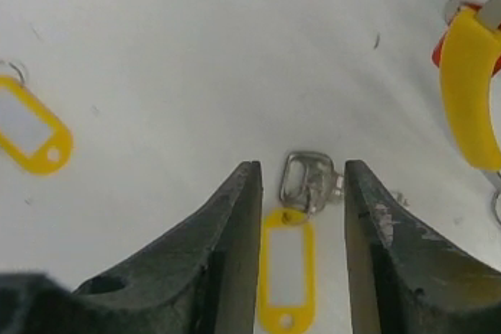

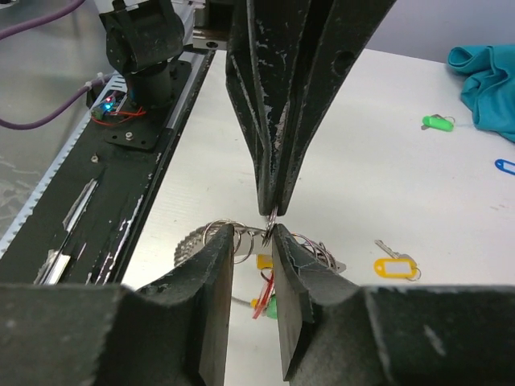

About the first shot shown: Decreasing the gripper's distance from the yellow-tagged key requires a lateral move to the left.
